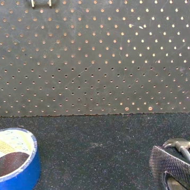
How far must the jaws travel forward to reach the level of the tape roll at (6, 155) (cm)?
That'd be 13.0 cm.
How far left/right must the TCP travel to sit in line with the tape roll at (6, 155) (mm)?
Just about 110 mm to the left.
